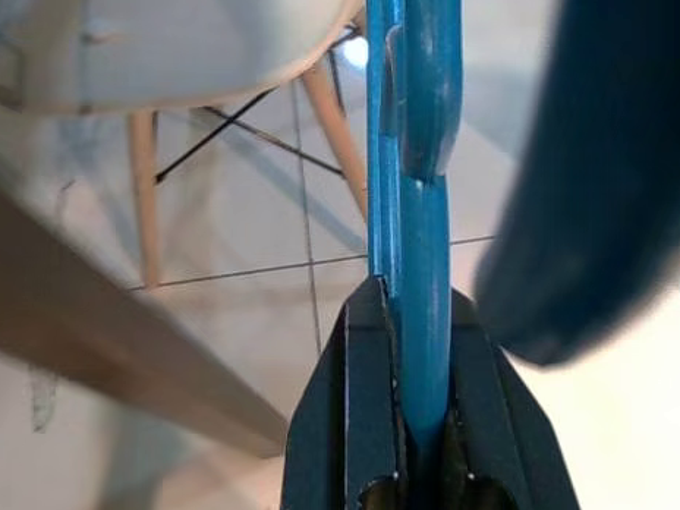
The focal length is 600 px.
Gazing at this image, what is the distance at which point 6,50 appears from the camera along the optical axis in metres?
0.513

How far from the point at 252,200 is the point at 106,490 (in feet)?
1.479

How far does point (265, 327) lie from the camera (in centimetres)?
86.2

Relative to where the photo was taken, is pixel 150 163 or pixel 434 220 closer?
pixel 434 220

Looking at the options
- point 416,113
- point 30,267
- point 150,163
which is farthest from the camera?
point 150,163

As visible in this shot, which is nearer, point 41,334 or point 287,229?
point 41,334

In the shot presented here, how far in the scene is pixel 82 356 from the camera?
30.4 centimetres

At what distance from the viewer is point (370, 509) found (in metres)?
0.065

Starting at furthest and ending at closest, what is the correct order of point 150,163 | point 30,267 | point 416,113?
point 150,163
point 30,267
point 416,113

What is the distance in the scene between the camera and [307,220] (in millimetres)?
913

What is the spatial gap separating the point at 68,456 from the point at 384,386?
34.67 inches

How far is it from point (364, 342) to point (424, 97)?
0.111ft

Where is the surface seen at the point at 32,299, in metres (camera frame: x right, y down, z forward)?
(-0.127, 0.018, 0.249)

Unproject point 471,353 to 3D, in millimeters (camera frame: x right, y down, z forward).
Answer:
(17, 13, 79)

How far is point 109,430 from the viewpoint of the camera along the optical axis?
2.738 ft

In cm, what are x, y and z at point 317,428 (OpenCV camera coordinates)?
(-0.3, 2.1, 7.2)

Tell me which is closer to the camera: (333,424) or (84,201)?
(333,424)

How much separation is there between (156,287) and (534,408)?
0.881 m

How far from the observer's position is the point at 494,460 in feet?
0.218

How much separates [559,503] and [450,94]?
4.6cm

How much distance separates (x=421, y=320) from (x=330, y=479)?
0.81 inches

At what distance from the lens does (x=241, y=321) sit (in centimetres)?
86.7

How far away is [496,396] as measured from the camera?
73 millimetres
